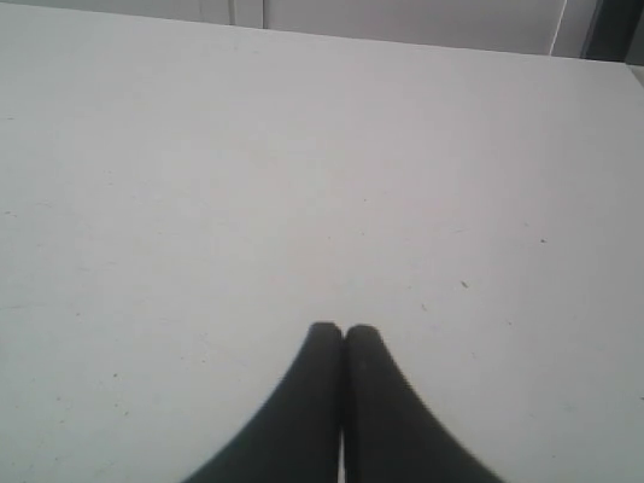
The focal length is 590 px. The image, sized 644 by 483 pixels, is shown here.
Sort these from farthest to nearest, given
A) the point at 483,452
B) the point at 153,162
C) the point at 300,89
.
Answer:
the point at 300,89
the point at 153,162
the point at 483,452

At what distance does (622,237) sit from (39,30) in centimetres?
63.2

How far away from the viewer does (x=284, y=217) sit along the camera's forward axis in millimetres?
417

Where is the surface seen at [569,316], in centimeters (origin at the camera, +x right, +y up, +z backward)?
(14.6, -4.4, -34.9)

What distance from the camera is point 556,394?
30.8 centimetres

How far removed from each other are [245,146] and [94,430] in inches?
10.36

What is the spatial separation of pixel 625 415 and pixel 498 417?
0.06 m

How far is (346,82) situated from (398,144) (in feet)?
0.42

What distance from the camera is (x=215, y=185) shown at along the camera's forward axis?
1.460 feet

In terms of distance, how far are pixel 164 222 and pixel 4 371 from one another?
0.13 m

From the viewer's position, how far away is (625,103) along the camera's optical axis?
572 mm

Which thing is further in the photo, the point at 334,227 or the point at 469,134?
the point at 469,134

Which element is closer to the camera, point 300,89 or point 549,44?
point 300,89

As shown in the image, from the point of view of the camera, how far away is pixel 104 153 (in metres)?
0.47

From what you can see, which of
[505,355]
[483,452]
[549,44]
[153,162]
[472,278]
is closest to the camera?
[483,452]

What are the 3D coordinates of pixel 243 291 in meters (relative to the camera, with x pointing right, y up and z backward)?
(-0.047, -0.030, -0.361)

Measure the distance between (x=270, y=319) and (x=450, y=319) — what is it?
104 millimetres

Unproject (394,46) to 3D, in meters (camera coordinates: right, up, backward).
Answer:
(0.084, 0.224, -0.670)

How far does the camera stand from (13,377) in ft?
1.03

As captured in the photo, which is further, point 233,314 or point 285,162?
point 285,162

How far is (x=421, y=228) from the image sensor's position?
1.347 feet

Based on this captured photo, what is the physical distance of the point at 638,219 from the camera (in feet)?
1.39

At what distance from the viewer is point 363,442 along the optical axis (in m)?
0.08
